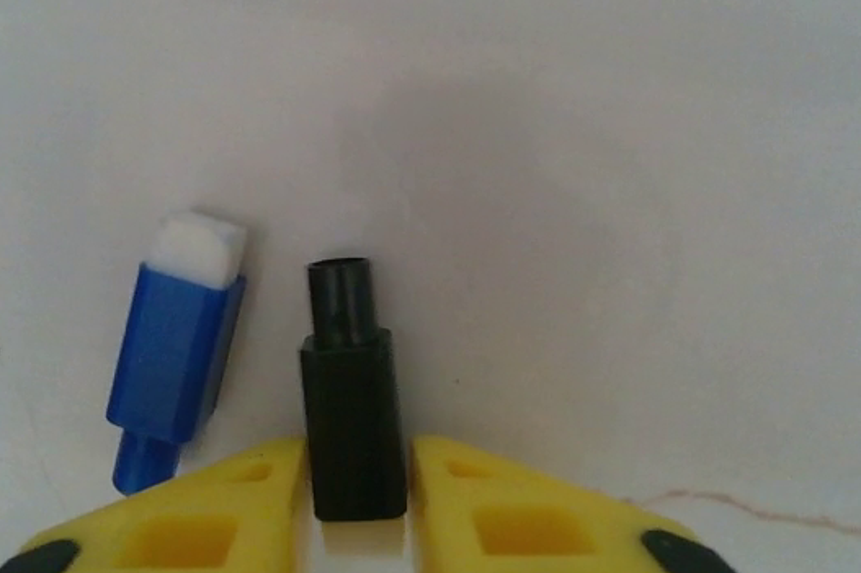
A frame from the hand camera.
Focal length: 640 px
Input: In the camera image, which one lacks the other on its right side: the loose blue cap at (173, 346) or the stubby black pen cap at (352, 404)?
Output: The stubby black pen cap
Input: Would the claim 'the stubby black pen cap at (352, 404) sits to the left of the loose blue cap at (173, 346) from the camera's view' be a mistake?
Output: Yes
